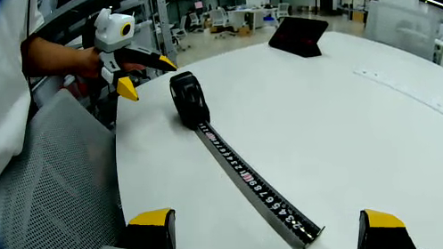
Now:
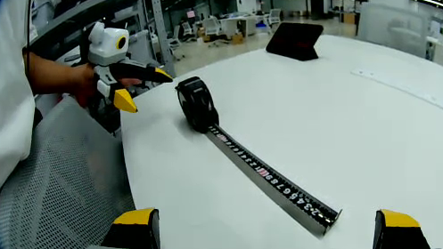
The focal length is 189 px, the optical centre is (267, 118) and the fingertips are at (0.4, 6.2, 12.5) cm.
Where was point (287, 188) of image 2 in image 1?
[270, 196]
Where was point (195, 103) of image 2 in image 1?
[185, 99]
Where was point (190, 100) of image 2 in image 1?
[180, 96]
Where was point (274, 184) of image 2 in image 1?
[257, 191]
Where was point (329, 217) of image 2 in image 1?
[311, 232]
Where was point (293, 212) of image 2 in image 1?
[274, 224]
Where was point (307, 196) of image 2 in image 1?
[290, 208]
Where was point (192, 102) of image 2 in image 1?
[183, 98]
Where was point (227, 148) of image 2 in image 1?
[214, 148]
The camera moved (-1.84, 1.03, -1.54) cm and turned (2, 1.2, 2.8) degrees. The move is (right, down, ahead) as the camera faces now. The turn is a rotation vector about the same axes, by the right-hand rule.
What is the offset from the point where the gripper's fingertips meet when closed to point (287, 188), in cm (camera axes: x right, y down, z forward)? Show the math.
Same point in image 1: (270, 196)
Lens distortion: small
Without the rotation = (270, 196) rotated by (-2, -1.2, -2.8) degrees = (270, 204)
Parallax in x = 270 − 287 = -17 px
Pixels from centre = 270 − 267 = 3 px
Depth = (focal length × move right − pixels from centre × move ahead) ÷ parallax = (189 × (-1.84) − 3 × (-1.54)) ÷ (-17) = (-347.76 − (-4.62)) ÷ (-17) = -343.14 ÷ (-17) = 20.2 cm
Right of the camera ≈ 2.3 cm
Down from the camera ≈ 7.9 cm
From the fingertips = (right, down, depth) − fingertips = (2.3, 7.9, 20.2) − (0.4, 6.2, 12.5) = (1.9, 1.7, 7.7) cm
Would closing now pinch that exact spot? no
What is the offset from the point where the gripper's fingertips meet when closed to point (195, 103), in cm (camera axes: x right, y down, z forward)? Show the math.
Same point in image 1: (185, 99)
Lens distortion: too large to triangulate
Estimated depth ≈ 29.6 cm
Right of the camera ≈ -11.8 cm
Down from the camera ≈ -2.4 cm
From the fingertips = (right, down, depth) − fingertips = (-11.8, -2.4, 29.6) − (0.4, 6.2, 12.5) = (-12.2, -8.6, 17.1) cm
Would closing now pinch that exact spot? no
